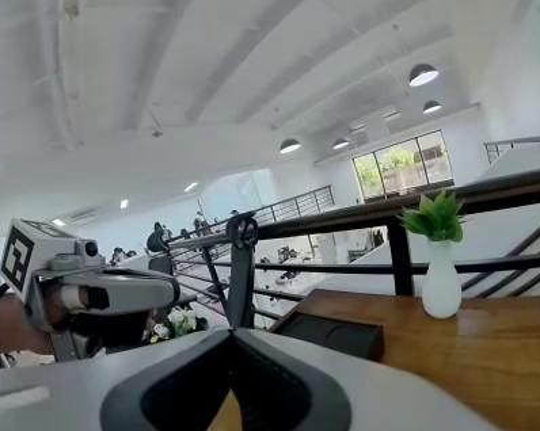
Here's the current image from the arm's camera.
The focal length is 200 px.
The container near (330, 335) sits 42 cm from the camera.
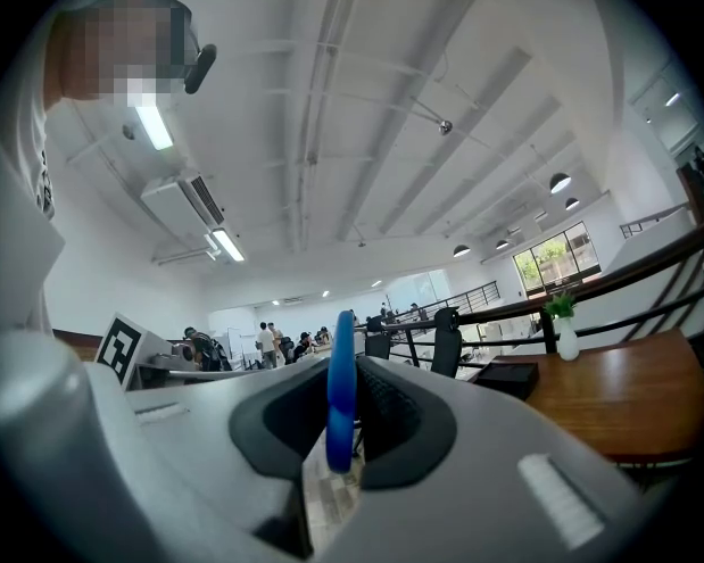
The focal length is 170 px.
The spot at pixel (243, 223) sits 307 cm from the camera.
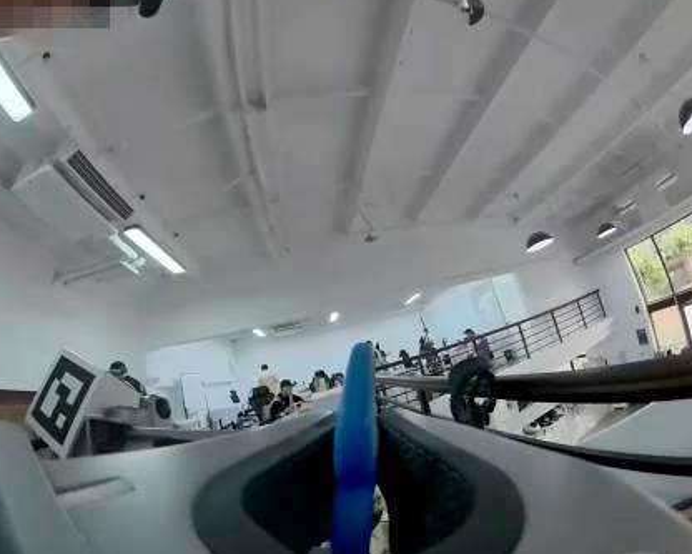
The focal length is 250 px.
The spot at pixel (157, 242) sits 253 cm from the camera.
